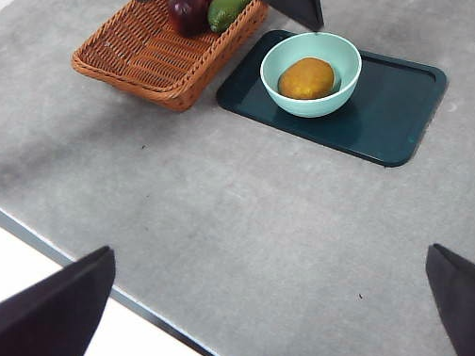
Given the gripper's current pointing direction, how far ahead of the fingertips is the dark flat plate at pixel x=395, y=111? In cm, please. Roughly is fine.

40 cm along the approach axis.

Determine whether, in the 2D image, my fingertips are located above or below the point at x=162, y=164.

In the 2D image, the fingertips are below the point at x=162, y=164.

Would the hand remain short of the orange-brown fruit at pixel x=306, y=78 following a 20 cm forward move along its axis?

yes

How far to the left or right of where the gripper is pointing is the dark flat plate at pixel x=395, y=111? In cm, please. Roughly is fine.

Just about 15 cm to the right.

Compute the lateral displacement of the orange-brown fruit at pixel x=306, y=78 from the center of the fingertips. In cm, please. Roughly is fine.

It comes to 4 cm to the right.

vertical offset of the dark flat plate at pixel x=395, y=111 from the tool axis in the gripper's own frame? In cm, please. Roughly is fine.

The gripper should go 6 cm down.

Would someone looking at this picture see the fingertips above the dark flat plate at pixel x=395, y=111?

No.

